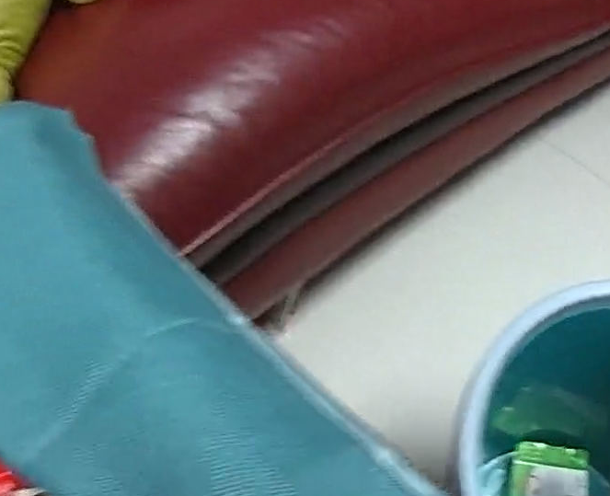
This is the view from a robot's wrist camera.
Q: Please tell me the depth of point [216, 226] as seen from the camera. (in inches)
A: 19.1 in
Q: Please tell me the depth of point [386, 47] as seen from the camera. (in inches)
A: 21.5 in
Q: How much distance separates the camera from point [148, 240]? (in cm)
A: 29.3 cm
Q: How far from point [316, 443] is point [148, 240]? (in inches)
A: 5.7 in
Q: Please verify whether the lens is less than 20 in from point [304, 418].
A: yes
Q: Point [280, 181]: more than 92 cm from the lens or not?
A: no
